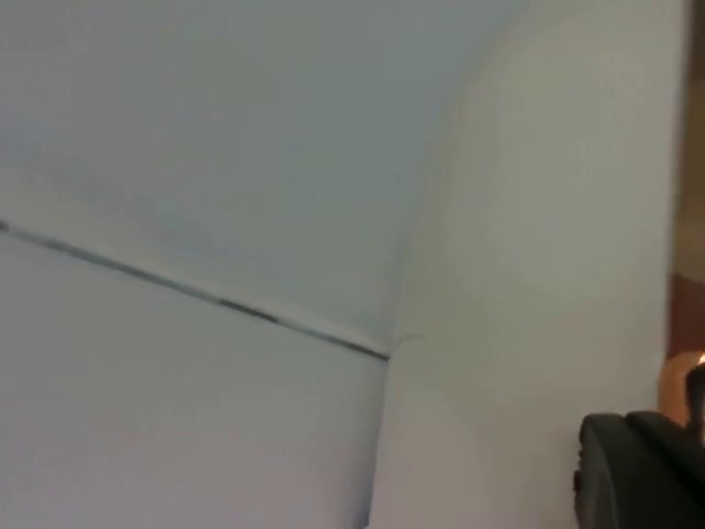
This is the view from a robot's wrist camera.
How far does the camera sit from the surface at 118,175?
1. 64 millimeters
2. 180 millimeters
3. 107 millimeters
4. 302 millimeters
4.
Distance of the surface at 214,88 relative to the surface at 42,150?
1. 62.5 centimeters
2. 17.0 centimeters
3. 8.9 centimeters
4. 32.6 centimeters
3.
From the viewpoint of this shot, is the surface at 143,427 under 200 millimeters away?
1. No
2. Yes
1.
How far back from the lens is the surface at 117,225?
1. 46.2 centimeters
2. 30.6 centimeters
2.
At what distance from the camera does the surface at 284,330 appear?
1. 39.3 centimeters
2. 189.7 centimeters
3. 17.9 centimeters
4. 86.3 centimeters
1.
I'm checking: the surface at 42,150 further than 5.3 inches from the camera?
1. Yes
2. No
1.
